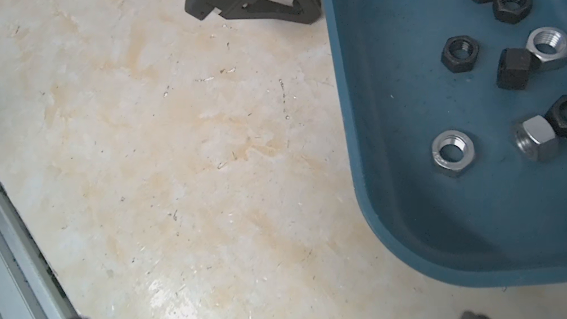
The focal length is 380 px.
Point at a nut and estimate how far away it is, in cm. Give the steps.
Pixel: (514, 67)
Opposite edges: (513, 89), (518, 48)
Apparent size = √((518 − 513)² + (89 − 48)²) = 41 px
True size ≈ 2.4 cm
Depth = focal length × true size ÷ apparent size = 380 × 2.4 ÷ 41 = 22.2 cm
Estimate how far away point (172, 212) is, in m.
0.287
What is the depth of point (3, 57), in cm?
43.4
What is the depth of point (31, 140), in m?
0.367
